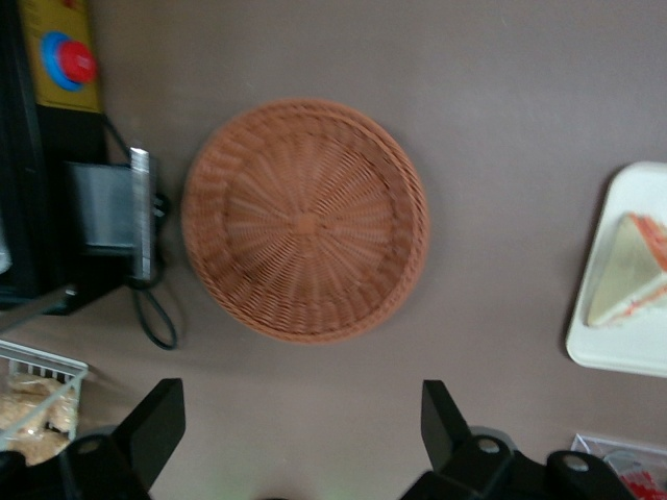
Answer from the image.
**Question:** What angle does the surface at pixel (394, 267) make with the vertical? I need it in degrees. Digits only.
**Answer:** 34

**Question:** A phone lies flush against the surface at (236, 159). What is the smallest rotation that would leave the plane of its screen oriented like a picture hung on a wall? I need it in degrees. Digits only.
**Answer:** 37

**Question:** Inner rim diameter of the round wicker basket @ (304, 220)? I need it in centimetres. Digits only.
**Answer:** 27.3

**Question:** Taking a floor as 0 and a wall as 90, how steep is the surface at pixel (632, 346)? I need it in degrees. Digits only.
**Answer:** 1

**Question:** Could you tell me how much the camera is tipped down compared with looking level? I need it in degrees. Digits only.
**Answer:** 74

